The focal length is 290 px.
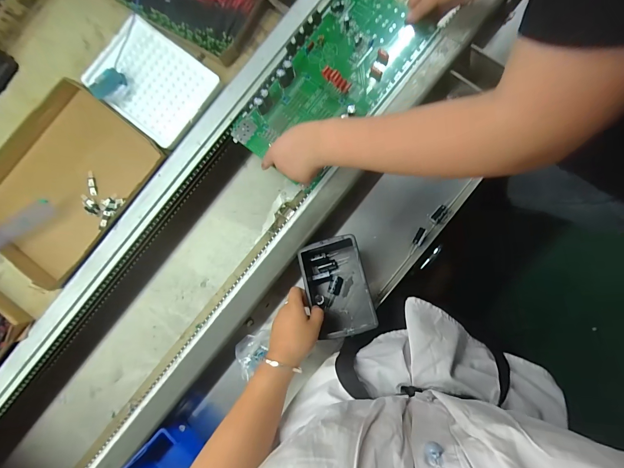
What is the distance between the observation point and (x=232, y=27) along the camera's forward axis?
0.51 metres

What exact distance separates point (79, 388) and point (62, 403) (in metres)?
0.05

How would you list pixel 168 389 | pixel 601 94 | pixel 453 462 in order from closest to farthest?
1. pixel 453 462
2. pixel 601 94
3. pixel 168 389

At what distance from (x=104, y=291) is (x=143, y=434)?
0.26 m

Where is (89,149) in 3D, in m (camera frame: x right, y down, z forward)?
(-0.464, -0.176, 0.605)

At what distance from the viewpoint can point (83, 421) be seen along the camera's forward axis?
625 mm

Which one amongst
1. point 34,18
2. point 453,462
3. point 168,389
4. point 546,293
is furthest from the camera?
point 546,293

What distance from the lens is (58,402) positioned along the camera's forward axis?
24.21 inches

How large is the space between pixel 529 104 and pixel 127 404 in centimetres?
81.4

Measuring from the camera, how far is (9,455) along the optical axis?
638 mm

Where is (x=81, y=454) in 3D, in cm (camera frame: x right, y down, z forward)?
(-51.2, 49.0, 63.2)

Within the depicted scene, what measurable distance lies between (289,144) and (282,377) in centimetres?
31.2

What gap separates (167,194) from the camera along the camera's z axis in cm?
50.9

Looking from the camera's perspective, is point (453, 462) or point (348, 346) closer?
point (453, 462)

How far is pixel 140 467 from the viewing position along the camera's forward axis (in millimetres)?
498

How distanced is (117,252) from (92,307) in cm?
12.4

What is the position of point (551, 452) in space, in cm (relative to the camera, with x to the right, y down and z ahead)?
(12.0, 11.0, 14.9)

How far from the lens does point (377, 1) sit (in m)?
0.52

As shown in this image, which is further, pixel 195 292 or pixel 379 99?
pixel 195 292

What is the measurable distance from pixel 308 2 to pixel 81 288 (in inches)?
25.06

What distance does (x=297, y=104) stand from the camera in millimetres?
513

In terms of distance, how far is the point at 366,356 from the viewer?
0.35 m

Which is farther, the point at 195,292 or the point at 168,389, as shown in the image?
the point at 195,292
